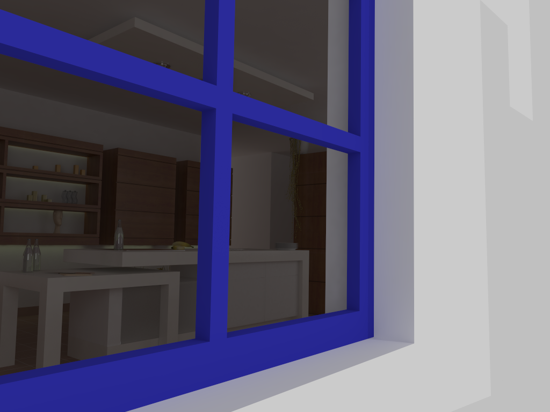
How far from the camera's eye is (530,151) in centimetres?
170

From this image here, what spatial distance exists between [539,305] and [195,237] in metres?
5.45

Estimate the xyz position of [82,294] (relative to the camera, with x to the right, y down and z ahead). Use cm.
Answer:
(-142, 65, 351)

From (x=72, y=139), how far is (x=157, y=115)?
1.09 m

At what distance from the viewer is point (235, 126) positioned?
676cm

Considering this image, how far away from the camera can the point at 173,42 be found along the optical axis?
3564 millimetres

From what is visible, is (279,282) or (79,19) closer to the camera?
(79,19)

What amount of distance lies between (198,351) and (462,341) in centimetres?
74

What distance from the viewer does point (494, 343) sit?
1.29 meters

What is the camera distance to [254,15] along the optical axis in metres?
3.40

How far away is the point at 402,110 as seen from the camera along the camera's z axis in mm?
939

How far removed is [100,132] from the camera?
609 cm

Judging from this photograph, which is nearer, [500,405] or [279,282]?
[500,405]

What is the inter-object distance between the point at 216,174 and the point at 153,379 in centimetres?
26

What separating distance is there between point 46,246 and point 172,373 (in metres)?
5.57

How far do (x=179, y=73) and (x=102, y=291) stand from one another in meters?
3.05

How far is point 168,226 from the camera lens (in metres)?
6.41

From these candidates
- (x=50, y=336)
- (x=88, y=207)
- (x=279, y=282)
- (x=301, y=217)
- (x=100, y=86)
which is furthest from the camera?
(x=301, y=217)

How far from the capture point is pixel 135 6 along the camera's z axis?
3297 millimetres

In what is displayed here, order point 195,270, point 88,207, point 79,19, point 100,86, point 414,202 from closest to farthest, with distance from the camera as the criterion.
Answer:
1. point 414,202
2. point 79,19
3. point 195,270
4. point 100,86
5. point 88,207

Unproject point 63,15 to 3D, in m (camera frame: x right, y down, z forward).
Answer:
(-1.54, -1.38, 3.45)

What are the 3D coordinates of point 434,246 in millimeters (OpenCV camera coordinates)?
(330, 84, 985)

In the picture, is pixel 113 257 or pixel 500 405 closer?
pixel 500 405
